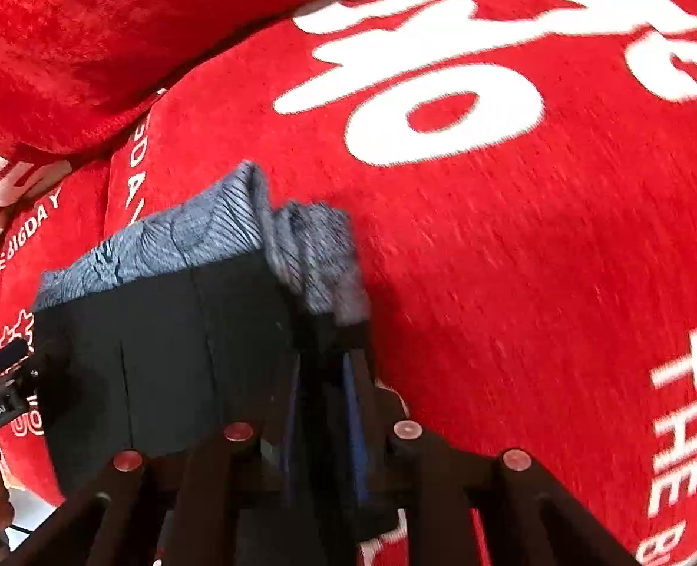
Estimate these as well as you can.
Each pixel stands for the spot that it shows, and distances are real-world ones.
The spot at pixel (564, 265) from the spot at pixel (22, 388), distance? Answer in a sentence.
A straight line from the spot at pixel (564, 265) to the spot at pixel (22, 388) would be 0.313 m long.
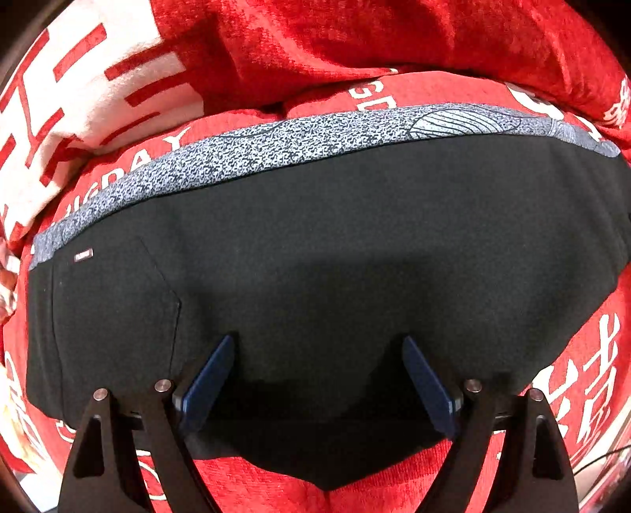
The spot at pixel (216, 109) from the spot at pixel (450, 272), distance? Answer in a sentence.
A straight line from the spot at pixel (216, 109) to the spot at pixel (450, 272) would be 0.230 m long.
